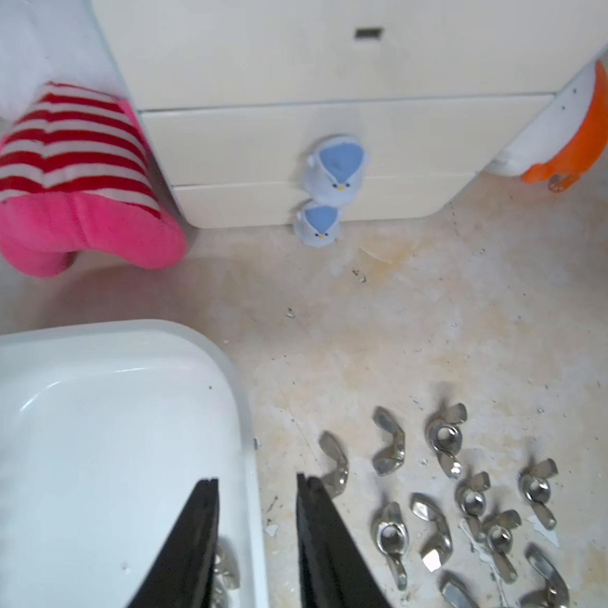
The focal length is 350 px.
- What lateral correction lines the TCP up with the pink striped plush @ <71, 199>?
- 3.8 inches to the left
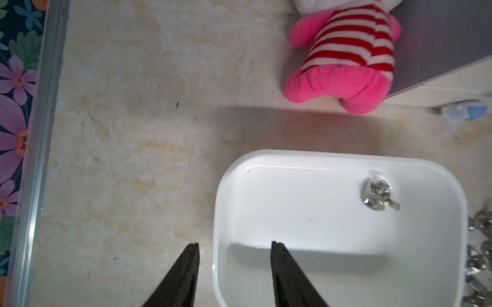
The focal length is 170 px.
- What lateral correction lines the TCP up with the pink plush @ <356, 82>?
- 4.2 inches to the right
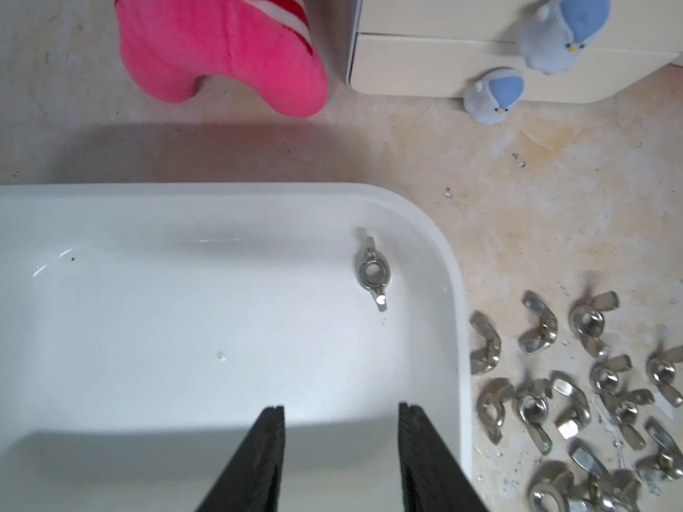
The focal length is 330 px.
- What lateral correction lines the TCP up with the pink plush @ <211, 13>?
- 2.2 inches to the left
